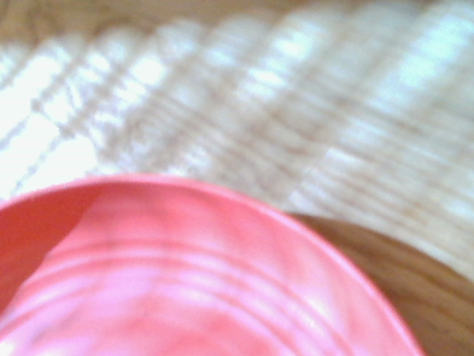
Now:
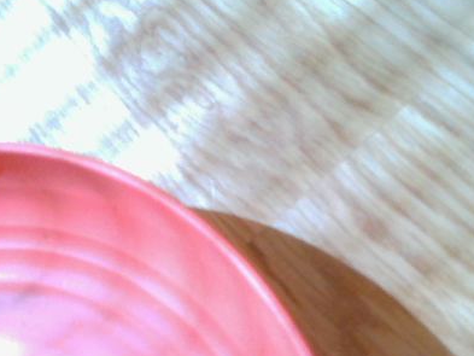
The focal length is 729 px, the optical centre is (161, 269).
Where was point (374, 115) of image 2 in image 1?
[309, 157]
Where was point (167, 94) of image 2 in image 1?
[154, 167]
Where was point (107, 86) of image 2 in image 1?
[110, 167]
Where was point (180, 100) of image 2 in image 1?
[165, 170]
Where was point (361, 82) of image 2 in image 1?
[296, 136]
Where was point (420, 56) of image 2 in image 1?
[335, 112]
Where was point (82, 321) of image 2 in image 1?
[112, 340]
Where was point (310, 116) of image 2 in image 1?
[264, 165]
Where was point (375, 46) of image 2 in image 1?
[302, 110]
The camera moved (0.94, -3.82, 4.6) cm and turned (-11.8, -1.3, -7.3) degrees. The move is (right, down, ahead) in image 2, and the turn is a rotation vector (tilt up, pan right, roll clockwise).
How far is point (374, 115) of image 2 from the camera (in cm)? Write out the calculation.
Same point in image 1: (309, 157)
Lens distortion: small
With the camera's turn undone = (309, 157) rotated by (11.8, 1.3, 7.3) degrees = (358, 18)
Parallax in y = 18 - 115 = -97 px
Pixels from centre = 18 - 269 = -251 px
Depth = (focal length * move down - pixels from centre * move ahead) / parallax = (729 * (-3.82) - (-251) * 4.6) / (-97) = (-2784.78 - (-1154.6)) / (-97) = -1630.18 / (-97) = 16.8 cm
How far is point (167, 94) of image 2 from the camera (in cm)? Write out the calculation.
Same point in image 1: (154, 167)
Lens distortion: small
With the camera's turn undone = (154, 167) rotated by (11.8, 1.3, 7.3) degrees = (194, 8)
Parallax in y = 8 - 94 = -86 px
Pixels from centre = 8 - 269 = -261 px
Depth = (focal length * move down - pixels from centre * move ahead) / parallax = (729 * (-3.82) - (-261) * 4.6) / (-86) = (-2784.78 - (-1200.6)) / (-86) = -1584.18 / (-86) = 18.4 cm
